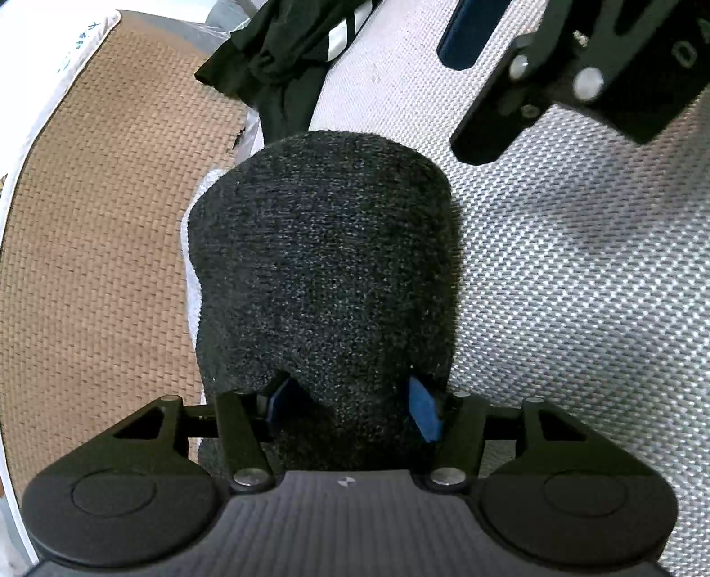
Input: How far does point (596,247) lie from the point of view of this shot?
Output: 10.0 centimetres or so.
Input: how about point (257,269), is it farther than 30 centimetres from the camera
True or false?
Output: false
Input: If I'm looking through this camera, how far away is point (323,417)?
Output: Close to 12.7 centimetres.
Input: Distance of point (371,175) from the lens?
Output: Its depth is about 13.0 centimetres.
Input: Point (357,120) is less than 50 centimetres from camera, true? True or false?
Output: true
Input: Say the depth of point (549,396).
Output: About 10.8 centimetres from the camera.
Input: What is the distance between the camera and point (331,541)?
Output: Estimated at 4.2 centimetres.
